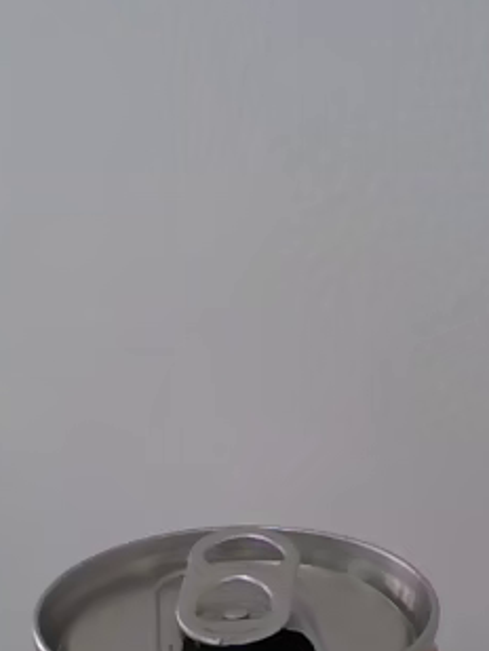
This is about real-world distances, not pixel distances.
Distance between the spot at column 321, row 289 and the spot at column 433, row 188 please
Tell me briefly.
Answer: I'd say 5 centimeters.
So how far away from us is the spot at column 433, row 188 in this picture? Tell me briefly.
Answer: Somewhere near 23 centimeters.
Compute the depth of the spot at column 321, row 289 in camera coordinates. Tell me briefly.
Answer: I'd say 26 centimeters.
